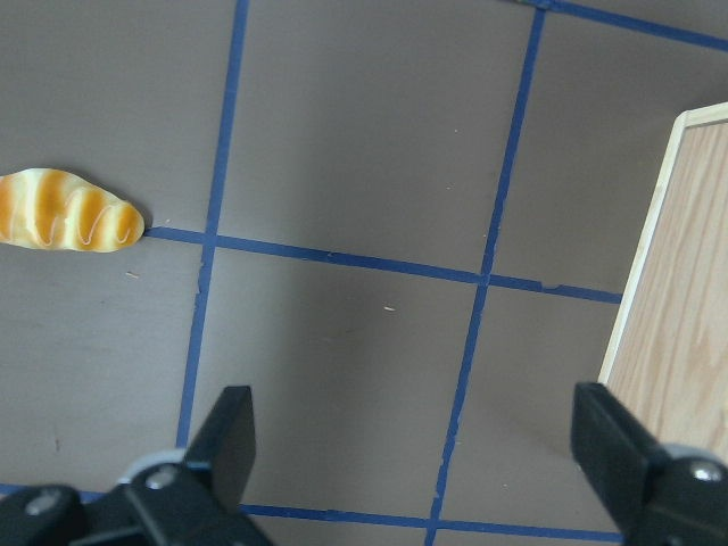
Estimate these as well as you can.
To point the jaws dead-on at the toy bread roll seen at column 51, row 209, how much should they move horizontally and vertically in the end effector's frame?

left 256 mm, up 34 mm

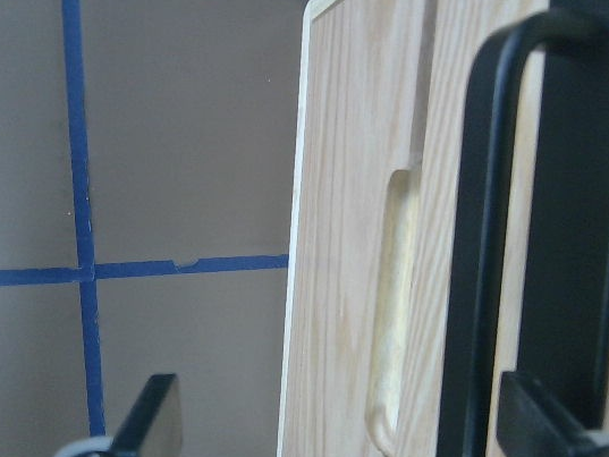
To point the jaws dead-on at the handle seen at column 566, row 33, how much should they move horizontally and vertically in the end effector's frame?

right 53 mm, up 98 mm

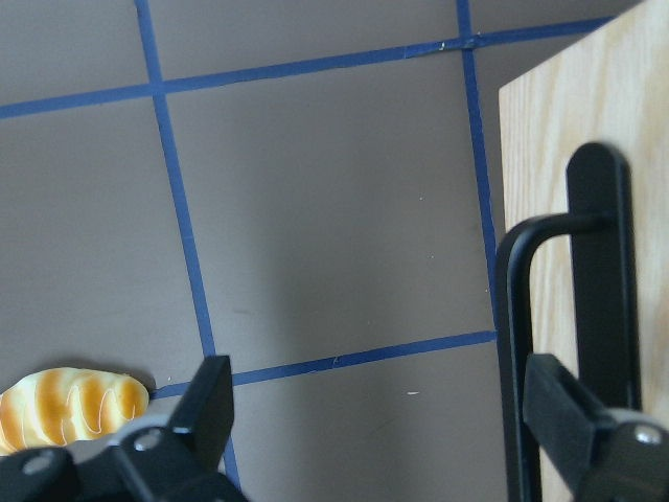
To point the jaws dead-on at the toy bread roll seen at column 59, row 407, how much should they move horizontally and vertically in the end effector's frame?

left 226 mm, down 118 mm

